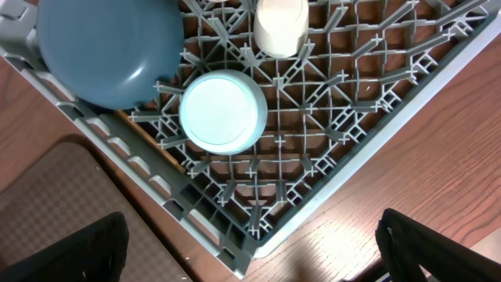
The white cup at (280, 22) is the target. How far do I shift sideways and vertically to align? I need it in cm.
right by 3cm and up by 7cm

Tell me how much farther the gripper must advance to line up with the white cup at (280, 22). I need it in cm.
24cm

